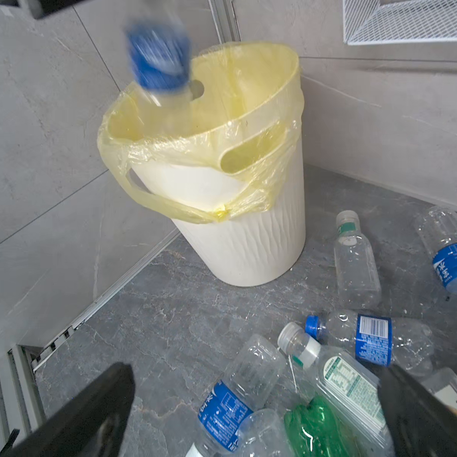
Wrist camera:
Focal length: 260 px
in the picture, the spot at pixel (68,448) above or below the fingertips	below
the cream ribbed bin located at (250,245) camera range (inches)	15
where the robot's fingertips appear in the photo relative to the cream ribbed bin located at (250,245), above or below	below
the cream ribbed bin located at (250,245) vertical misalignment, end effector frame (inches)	4 down
